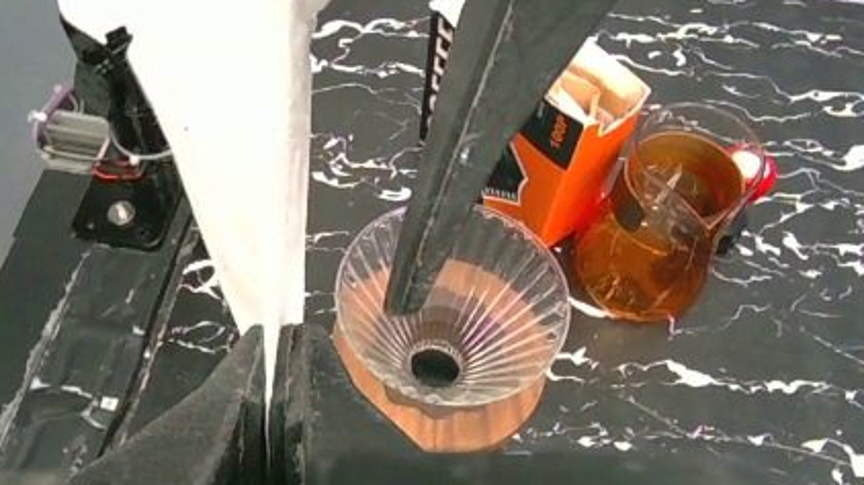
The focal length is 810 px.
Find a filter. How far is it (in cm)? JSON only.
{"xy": [488, 332], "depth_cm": 37.9}
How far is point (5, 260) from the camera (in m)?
0.58
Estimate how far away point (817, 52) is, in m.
0.66
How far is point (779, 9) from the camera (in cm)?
68.8
